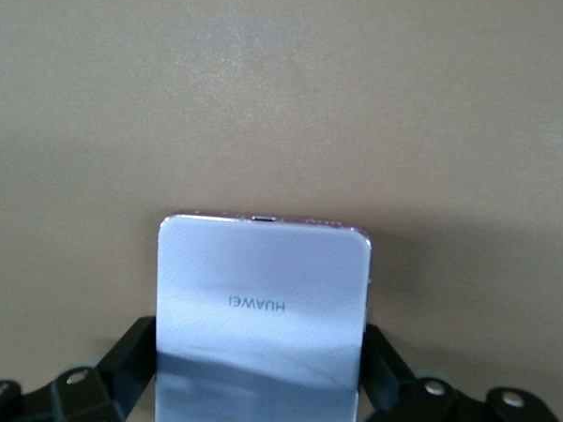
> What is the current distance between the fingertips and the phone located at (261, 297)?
4.7 centimeters.
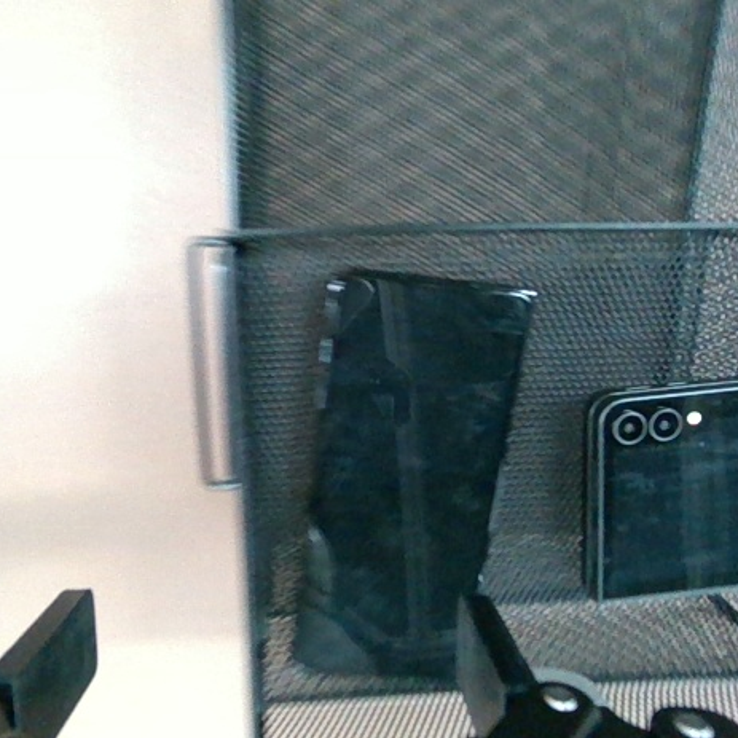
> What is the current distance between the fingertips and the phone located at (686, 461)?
17.9 centimeters.
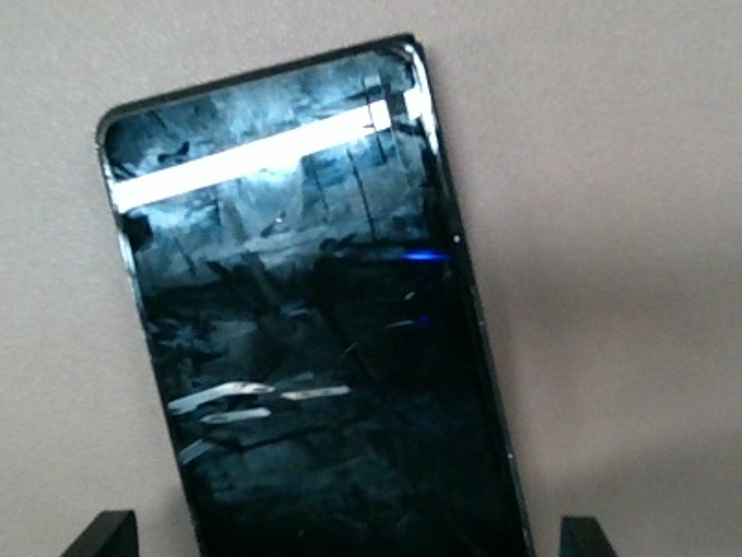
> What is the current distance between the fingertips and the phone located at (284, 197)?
7.9 centimeters.
